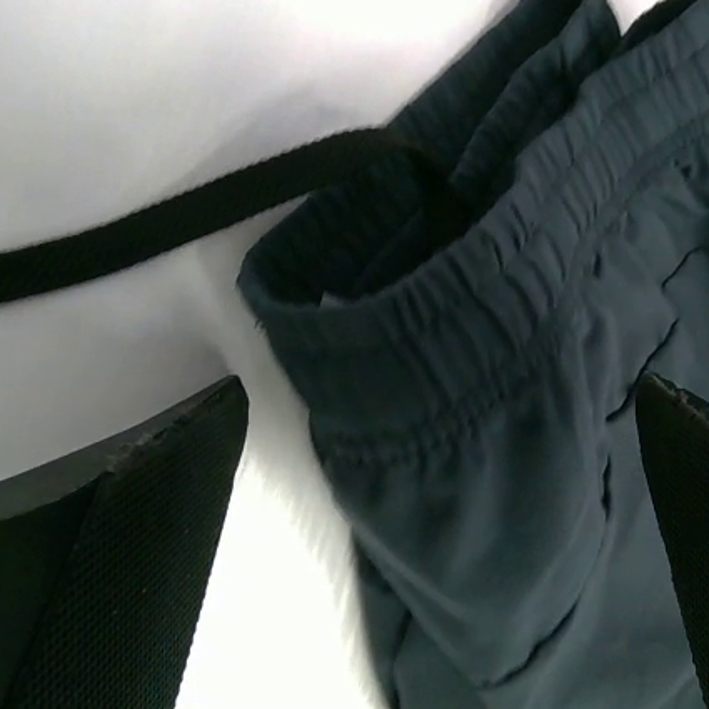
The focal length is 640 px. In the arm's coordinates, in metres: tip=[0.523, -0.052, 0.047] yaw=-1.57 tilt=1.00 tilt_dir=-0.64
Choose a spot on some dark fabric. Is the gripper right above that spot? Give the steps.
Dark fabric: pixel (467, 374)
Going straight down, the gripper lands at: (438, 389)
Offset right in the image ≈ -0.003 m
Offset up in the image ≈ 0.006 m
Image right, in the arm's axes = (cos(yaw), sin(yaw)) = (cos(-1.57), sin(-1.57)) = (0.001, -1.000)
Image up, in the arm's axes = (-sin(yaw), cos(yaw)) = (1.000, 0.001)
Move = offset right × image right + offset up × image up = -0.003 × (0.001, -1.000) + 0.006 × (1.000, 0.001) = (0.006, 0.003) m
Target = tip + move = (0.523, -0.052) + (0.006, 0.003) = (0.529, -0.049) m
Distance to move = √(0.006² + 0.003²) = 0.007 m
Lined up (within 0.02 m)? 0.007 < 0.02, so yes
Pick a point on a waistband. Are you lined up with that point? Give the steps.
Waistband: pixel (524, 109)
Going straight down, the gripper lands at: (438, 389)
Offset right in the image ≈ 0.043 m
Offset up in the image ≈ 0.069 m
Image right, in the arm's axes = (cos(yaw), sin(yaw)) = (cos(-1.57), sin(-1.57)) = (0.001, -1.000)
Image up, in the arm's axes = (-sin(yaw), cos(yaw)) = (1.000, 0.001)
Move = offset right × image right + offset up × image up = 0.043 × (0.001, -1.000) + 0.069 × (1.000, 0.001) = (0.069, -0.043) m
Target = tip + move = (0.523, -0.052) + (0.069, -0.043) = (0.592, -0.095) m
Distance to move = √(0.069² + (-0.043)²) = 0.081 m
Lined up (within 0.02 m)? 0.081 ≥ 0.02, so no
